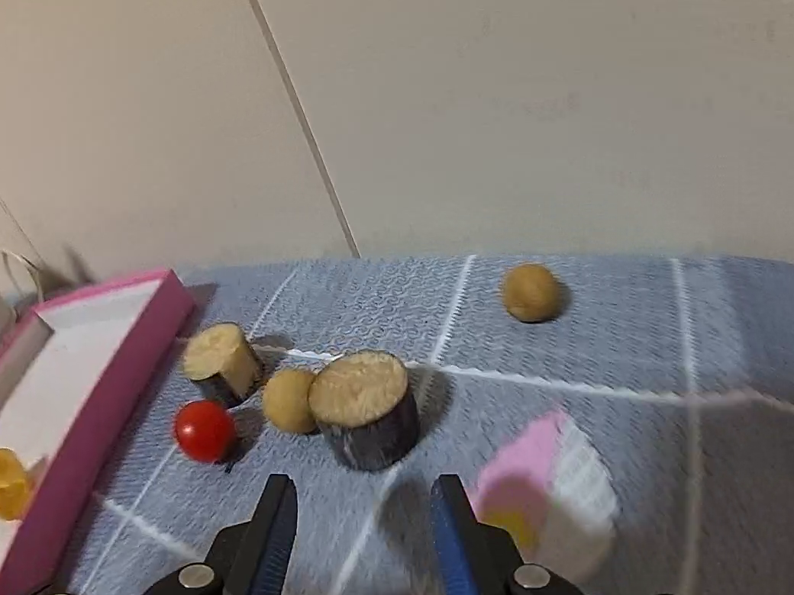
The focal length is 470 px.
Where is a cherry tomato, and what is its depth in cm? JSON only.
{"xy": [204, 431], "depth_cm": 18.1}
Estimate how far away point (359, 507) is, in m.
0.159
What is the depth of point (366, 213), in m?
0.256
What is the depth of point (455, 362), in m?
0.190
